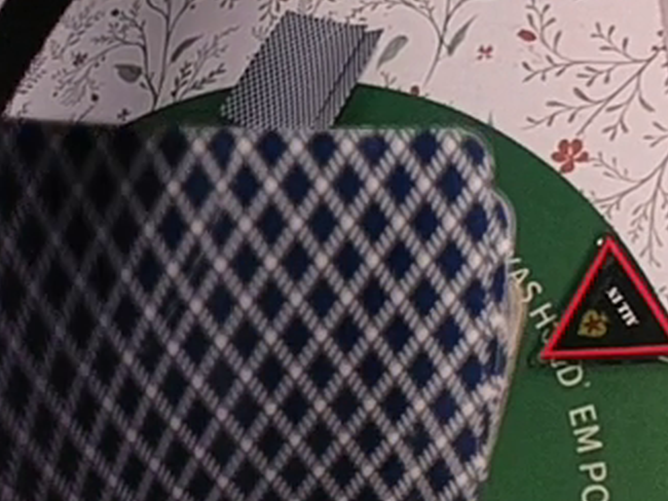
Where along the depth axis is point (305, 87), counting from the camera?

about 40 centimetres

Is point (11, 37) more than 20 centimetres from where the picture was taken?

no

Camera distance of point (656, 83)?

about 32 centimetres

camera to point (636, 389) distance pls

about 27 centimetres

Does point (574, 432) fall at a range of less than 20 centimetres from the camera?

no

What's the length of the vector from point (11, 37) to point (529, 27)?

about 32 centimetres

